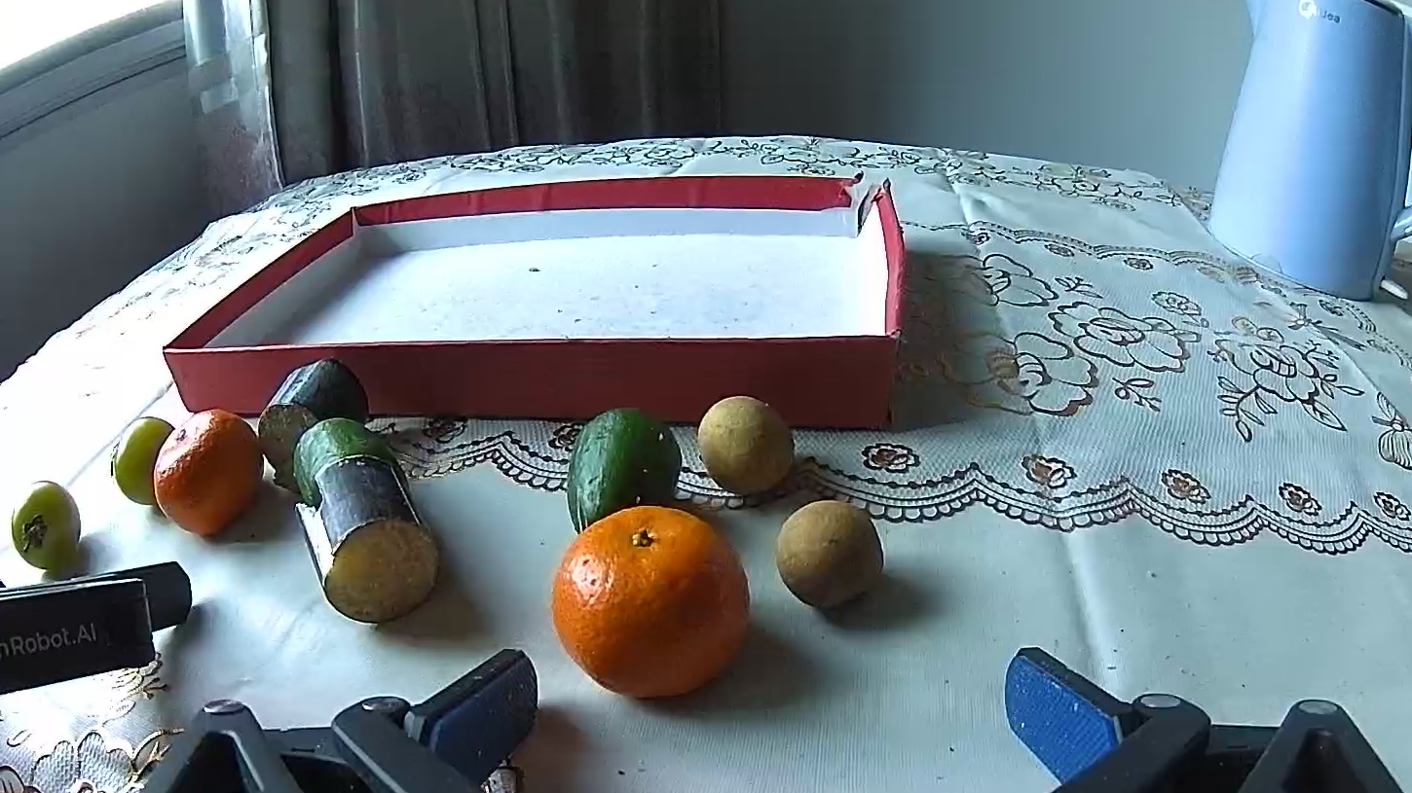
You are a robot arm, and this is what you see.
(1) If the robot collected items in top-down order as shown in the photo, which of the orange seen at <646, 588> or the pale blue kettle would be collected earlier?
(A) the pale blue kettle (B) the orange
Solution: A
(2) Looking at a see-through print of this image from the printed side, is the small green fruit seen at <148, 434> to the right or left of the pale blue kettle?
(A) right (B) left
Solution: B
(3) Which would a lidar pulse from the camera bounce back from sooner: the pale blue kettle or the small green fruit seen at <148, 434>?
(A) the small green fruit (B) the pale blue kettle
Solution: A
(4) From the camera's view, does putting your hand on the left side of the small green fruit seen at <148, 434> and pushing move the small green fruit seen at <148, 434> toward the pale blue kettle?
(A) yes (B) no
Solution: A
(5) Is the claim 'the pale blue kettle is nearer the camera than the small green fruit seen at <148, 434>' true?
(A) yes (B) no
Solution: B
